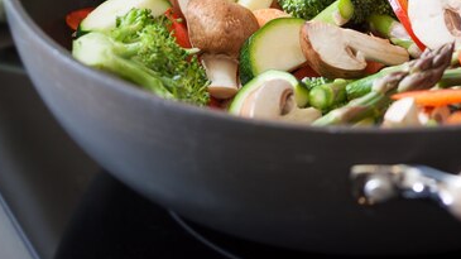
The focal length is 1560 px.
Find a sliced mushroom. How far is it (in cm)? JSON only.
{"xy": [345, 51], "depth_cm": 64.7}
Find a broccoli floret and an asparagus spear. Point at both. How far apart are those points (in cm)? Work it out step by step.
Broccoli floret: pixel (145, 57), depth ≈ 62.9 cm
Asparagus spear: pixel (392, 85), depth ≈ 60.3 cm
Offset across the image ≈ 9.9 cm
Depth offset = 62.9 - 60.3 = 2.6 cm
Total distance = sqrt(offset across the image^2 + depth offset^2) = sqrt(9.9^2 + 2.6^2) = 10.2 cm
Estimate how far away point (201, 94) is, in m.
0.634
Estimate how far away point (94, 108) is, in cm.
56.1
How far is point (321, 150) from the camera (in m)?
0.527
